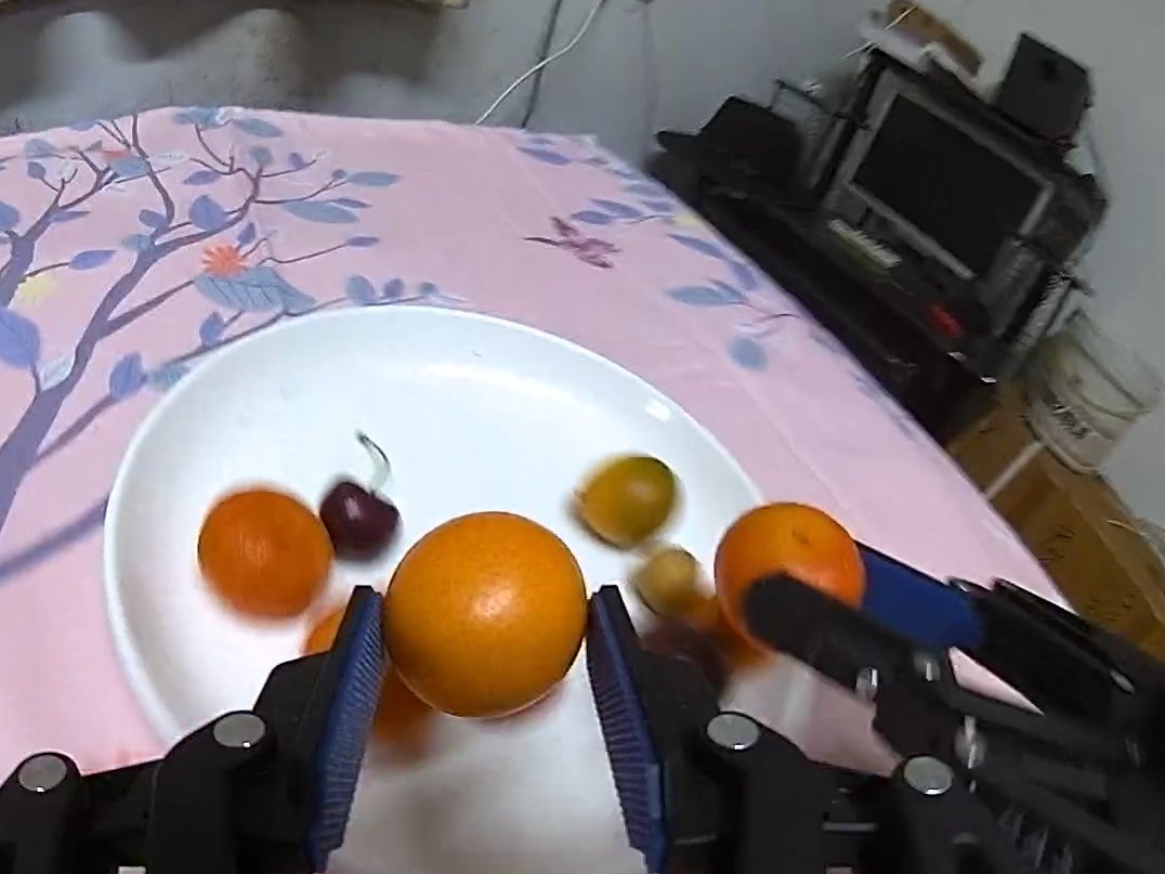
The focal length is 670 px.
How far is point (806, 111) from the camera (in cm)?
117.7
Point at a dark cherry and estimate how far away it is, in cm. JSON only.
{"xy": [363, 523], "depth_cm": 22.0}
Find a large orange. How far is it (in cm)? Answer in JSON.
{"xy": [483, 601], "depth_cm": 11.9}
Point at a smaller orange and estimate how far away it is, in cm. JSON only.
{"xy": [266, 552], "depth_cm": 18.7}
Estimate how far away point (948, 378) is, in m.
0.86
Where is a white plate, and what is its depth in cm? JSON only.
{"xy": [489, 416], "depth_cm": 30.1}
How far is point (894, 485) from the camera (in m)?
0.35
